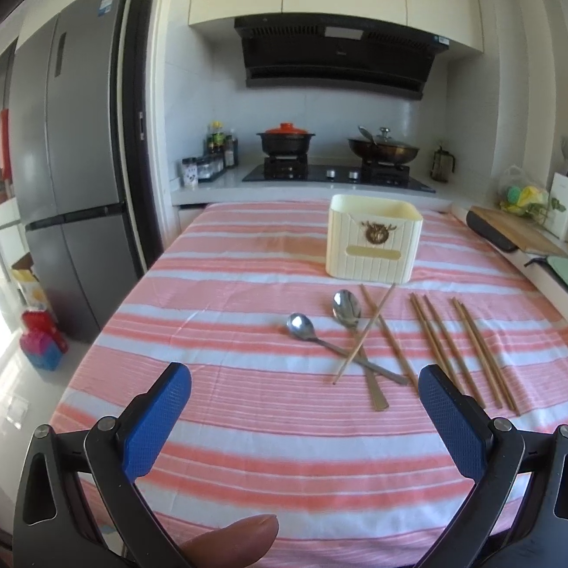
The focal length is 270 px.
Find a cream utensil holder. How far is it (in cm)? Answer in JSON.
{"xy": [372, 233], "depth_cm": 42.6}
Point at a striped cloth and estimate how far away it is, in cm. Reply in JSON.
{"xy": [361, 486], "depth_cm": 19.0}
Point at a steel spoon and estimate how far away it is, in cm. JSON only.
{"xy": [300, 326], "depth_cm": 35.0}
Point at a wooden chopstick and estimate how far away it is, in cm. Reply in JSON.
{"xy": [404, 363], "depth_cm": 31.4}
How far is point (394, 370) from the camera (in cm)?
31.0
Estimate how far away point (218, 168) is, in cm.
105.9
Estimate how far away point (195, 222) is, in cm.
72.4
